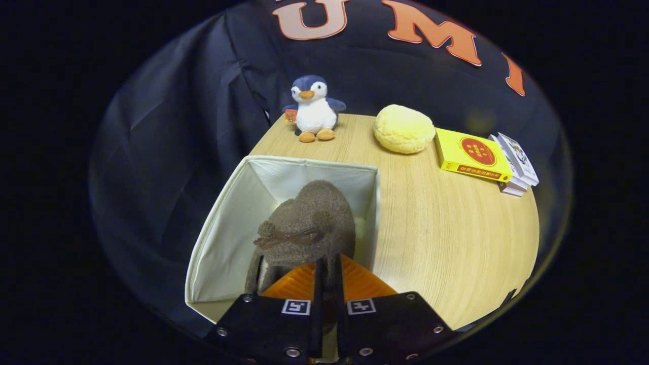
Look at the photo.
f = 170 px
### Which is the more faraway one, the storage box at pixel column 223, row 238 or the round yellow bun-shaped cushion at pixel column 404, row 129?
Looks like the round yellow bun-shaped cushion.

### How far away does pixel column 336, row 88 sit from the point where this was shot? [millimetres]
Depth: 577 mm.

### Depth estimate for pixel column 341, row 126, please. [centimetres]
51.5 cm.

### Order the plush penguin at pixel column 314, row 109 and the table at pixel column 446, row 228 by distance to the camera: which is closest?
The closer one is the table.

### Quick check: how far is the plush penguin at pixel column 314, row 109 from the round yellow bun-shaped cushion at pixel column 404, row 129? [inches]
About 9.7 in, straight-line.

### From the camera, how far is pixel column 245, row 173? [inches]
Roughly 8.6 in from the viewpoint.

